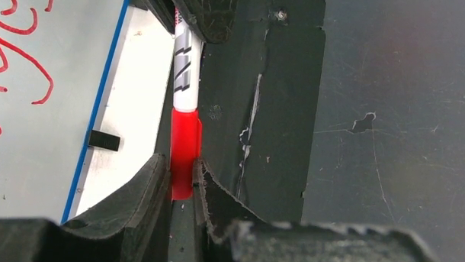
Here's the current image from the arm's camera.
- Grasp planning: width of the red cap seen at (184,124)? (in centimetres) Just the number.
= 1.2
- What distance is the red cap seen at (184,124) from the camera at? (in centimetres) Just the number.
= 13.5
